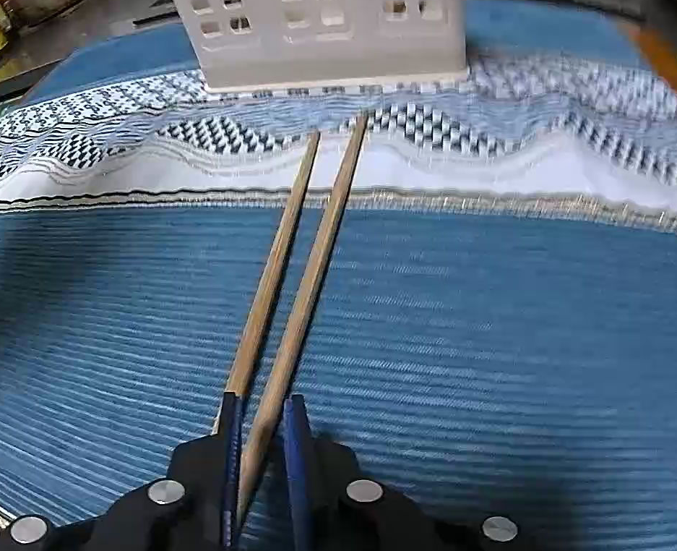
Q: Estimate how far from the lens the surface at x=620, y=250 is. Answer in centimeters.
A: 17.8 centimeters
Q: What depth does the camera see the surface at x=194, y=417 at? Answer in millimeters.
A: 156 millimeters
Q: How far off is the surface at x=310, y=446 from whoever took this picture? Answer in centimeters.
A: 9.8 centimeters
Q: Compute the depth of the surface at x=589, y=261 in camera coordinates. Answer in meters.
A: 0.177 meters
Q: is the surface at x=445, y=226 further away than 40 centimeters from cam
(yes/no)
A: no
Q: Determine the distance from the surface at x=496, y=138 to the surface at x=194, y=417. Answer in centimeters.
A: 20.7 centimeters
